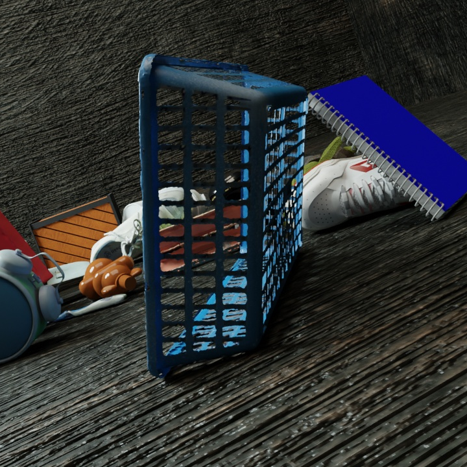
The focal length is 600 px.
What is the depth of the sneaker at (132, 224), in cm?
113.7
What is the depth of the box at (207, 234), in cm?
92.3
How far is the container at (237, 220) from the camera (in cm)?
60.0
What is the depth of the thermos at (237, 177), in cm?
105.9
